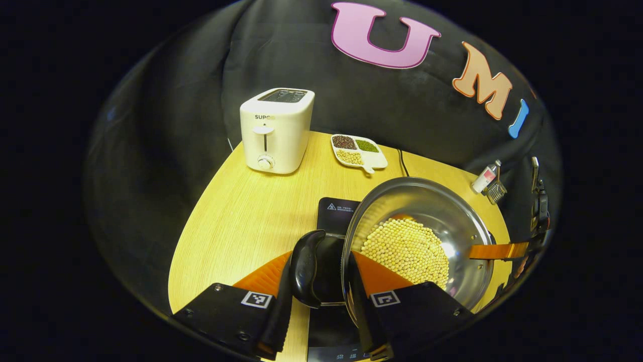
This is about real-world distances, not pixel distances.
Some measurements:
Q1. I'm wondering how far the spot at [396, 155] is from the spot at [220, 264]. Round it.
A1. About 56 cm apart.

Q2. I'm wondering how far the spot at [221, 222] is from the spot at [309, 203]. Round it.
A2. About 16 cm apart.

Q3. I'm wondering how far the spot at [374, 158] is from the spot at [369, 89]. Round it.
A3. About 23 cm apart.

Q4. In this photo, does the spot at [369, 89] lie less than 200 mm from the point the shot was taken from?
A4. nope

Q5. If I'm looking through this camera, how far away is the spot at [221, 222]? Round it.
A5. 22 cm, roughly.

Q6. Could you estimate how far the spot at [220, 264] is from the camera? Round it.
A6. Estimated at 17 cm.

